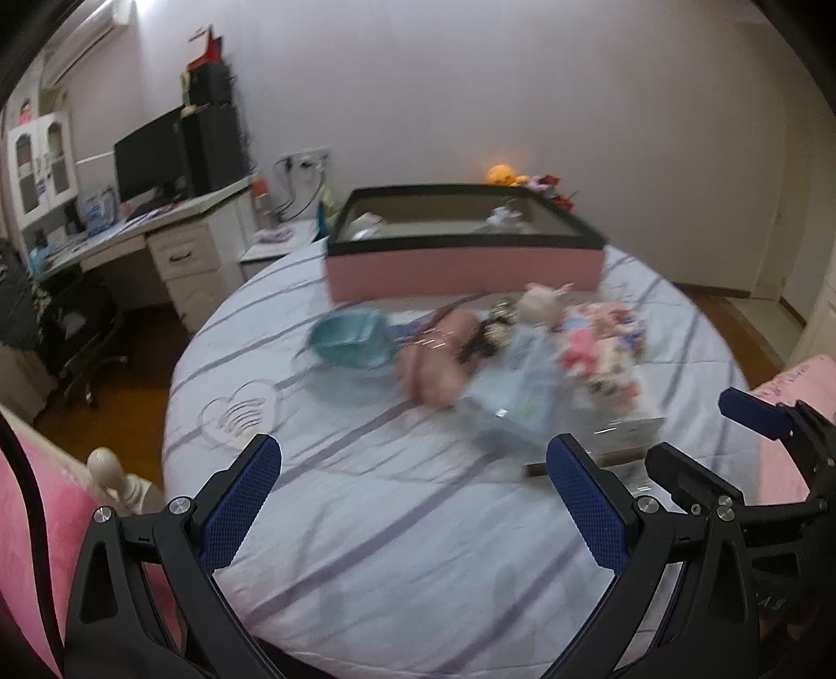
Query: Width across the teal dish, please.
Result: 3.4 centimetres
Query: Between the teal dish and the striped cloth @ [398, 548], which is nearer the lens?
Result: the striped cloth
